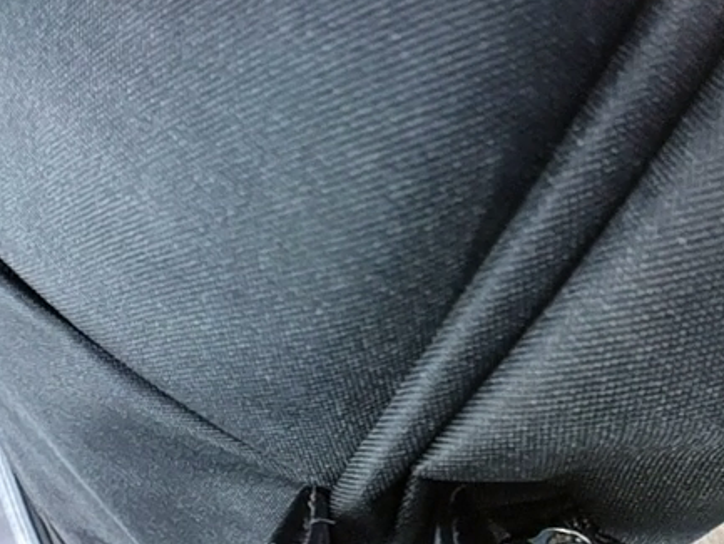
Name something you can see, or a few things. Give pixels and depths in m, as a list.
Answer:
- black twill student bag [326, 131]: 0.074 m

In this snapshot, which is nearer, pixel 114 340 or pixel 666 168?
pixel 666 168

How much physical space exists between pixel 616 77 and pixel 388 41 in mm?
28

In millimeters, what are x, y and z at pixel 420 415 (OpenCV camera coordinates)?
(8, 21, 81)

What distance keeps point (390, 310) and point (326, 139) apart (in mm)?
25

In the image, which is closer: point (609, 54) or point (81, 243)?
point (609, 54)

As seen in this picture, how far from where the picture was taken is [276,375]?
0.298 ft

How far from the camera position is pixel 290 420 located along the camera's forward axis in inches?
3.67

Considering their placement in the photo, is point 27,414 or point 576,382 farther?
point 27,414

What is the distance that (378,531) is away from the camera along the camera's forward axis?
0.085 m

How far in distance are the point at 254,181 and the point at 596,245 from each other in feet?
0.158

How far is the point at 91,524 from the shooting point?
164 millimetres

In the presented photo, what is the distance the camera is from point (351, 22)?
68mm

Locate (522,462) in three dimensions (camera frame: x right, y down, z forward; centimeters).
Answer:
(2.3, 2.8, 7.8)

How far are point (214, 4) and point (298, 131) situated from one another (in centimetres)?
2.4

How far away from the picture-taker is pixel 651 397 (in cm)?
6.9

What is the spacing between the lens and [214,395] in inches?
3.87

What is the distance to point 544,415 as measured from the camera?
0.241 ft
